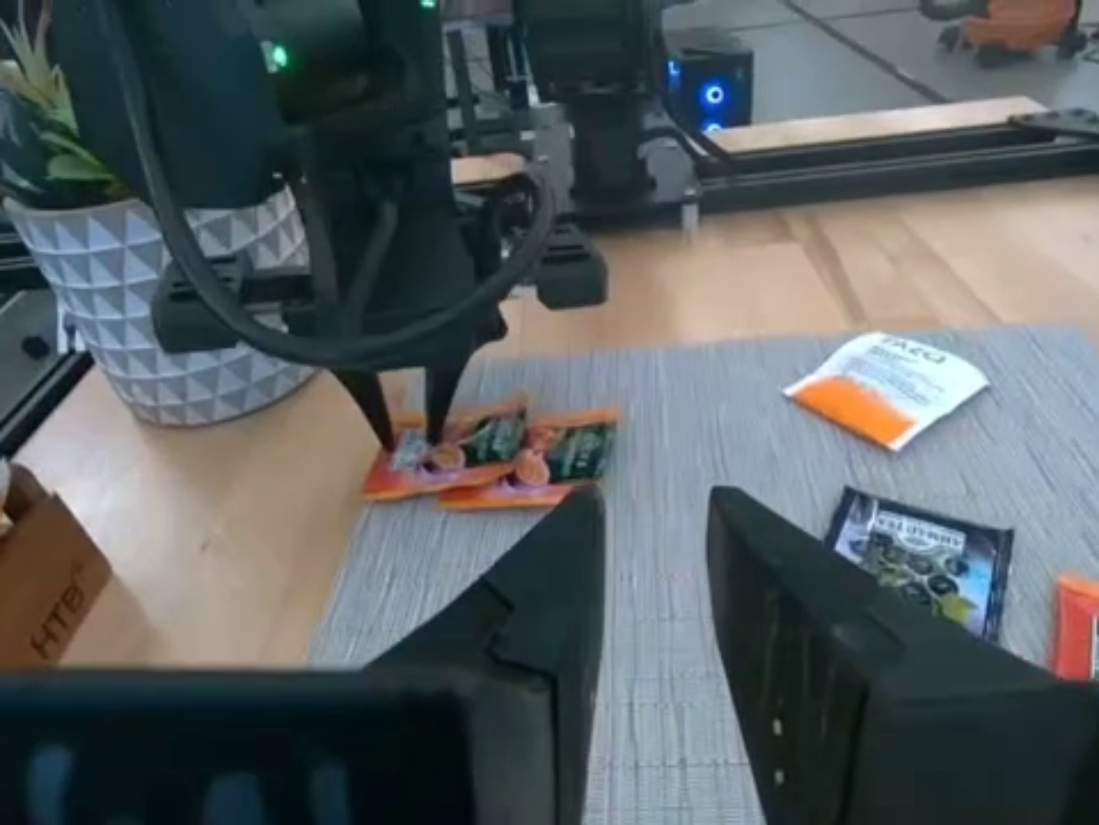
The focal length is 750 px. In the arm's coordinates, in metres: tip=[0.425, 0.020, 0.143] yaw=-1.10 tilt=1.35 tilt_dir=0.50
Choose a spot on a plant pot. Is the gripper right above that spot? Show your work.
Plant pot: pixel (108, 294)
Spot straight below the gripper: below the picture
Error right in the picture ≈ -0.247 m
Error up in the picture ≈ 0.246 m
Picture right, in the arm's axes = (cos(yaw), sin(yaw)) = (cos(-1.10), sin(-1.10)) = (0.454, -0.891)
Picture up, in the arm's axes = (-sin(yaw), cos(yaw)) = (0.891, 0.454)
Move = error right × picture right + error up × picture up = -0.247 × (0.454, -0.891) + 0.246 × (0.891, 0.454) = (0.107, 0.332) m
New position = tip + move = (0.425, 0.020) + (0.107, 0.332) = (0.532, 0.352) m
Length of the move = √(0.107² + 0.332²) = 0.349 m
Lined up (within 0.02 m)? 0.349 ≥ 0.02, so no
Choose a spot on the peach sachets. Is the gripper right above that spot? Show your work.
Peach sachets: pixel (495, 450)
Spot straight below the gripper: below the picture
Error right in the picture ≈ -0.068 m
Error up in the picture ≈ 0.204 m
Picture right, in the arm's axes = (cos(yaw), sin(yaw)) = (cos(-1.10), sin(-1.10)) = (0.454, -0.891)
Picture up, in the arm's axes = (-sin(yaw), cos(yaw)) = (0.891, 0.454)
Move = error right × picture right + error up × picture up = -0.068 × (0.454, -0.891) + 0.204 × (0.891, 0.454) = (0.151, 0.153) m
New position = tip + move = (0.425, 0.020) + (0.151, 0.153) = (0.576, 0.173) m
Length of the move = √(0.151² + 0.153²) = 0.215 m
Lined up (within 0.02 m)? 0.215 ≥ 0.02, so no
